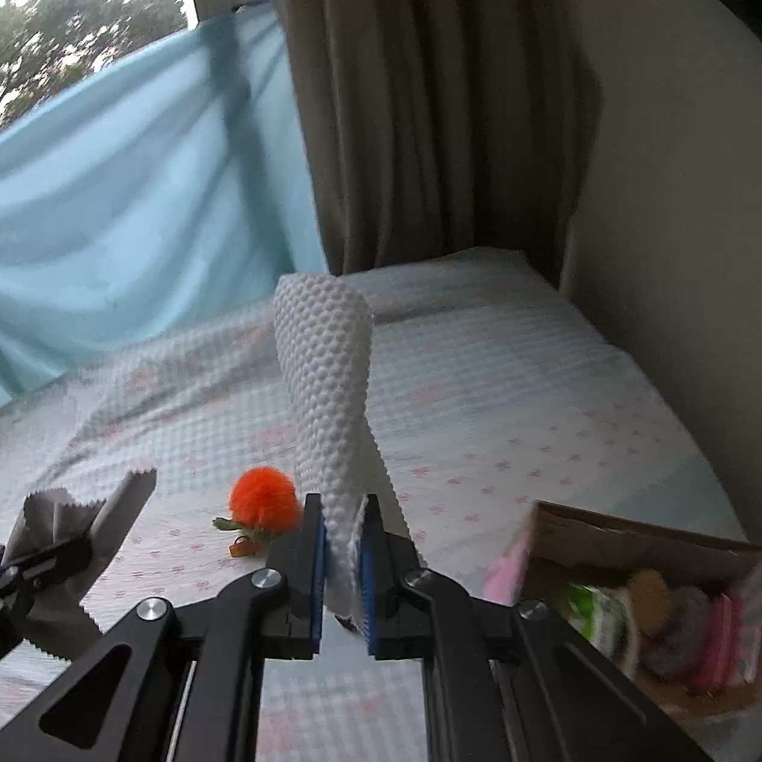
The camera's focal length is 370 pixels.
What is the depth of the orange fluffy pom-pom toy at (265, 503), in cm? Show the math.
True size ~ 6.3 cm
Edge pixels: (260, 530), (273, 468)
Size in pixels = sqrt((273 - 260)**2 + (530 - 468)**2) = 63 px
Distance from the camera = focal length * true size / size in pixels = 370 * 6.3 / 63 = 37.0 cm
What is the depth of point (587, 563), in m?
0.273
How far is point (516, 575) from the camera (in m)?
0.221
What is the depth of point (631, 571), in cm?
25.3
